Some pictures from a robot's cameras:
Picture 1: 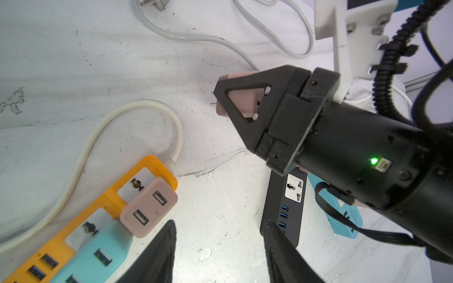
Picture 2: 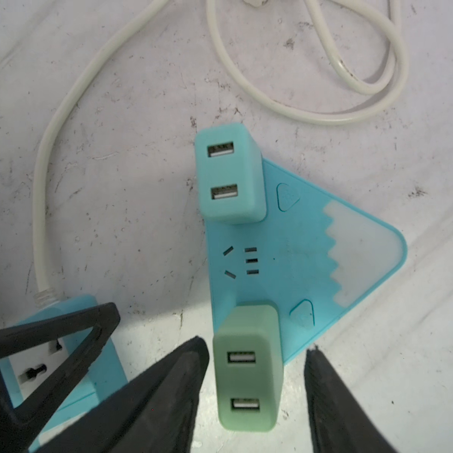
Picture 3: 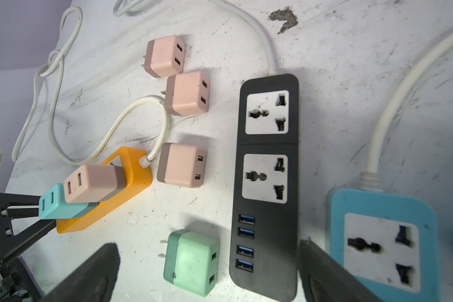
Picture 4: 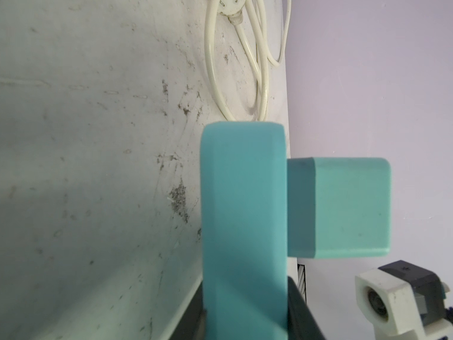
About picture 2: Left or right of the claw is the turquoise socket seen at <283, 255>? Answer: To center on the turquoise socket seen at <283, 255>, the arm must translate right.
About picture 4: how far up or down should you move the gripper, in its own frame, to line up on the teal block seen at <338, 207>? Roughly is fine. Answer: On the wrist cam picture, the teal block seen at <338, 207> is away from where the fingers aim, vertically, by 4cm up.
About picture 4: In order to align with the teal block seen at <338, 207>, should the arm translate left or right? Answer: Relative to my fingers, the teal block seen at <338, 207> is on my right.
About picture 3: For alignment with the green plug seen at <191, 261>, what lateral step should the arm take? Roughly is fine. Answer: The side offset from the fingertips to the green plug seen at <191, 261> works out to 1cm left.
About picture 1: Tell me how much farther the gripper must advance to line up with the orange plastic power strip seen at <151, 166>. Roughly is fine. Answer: The fingertips would draw even with the orange plastic power strip seen at <151, 166> after a forward move of 8cm.
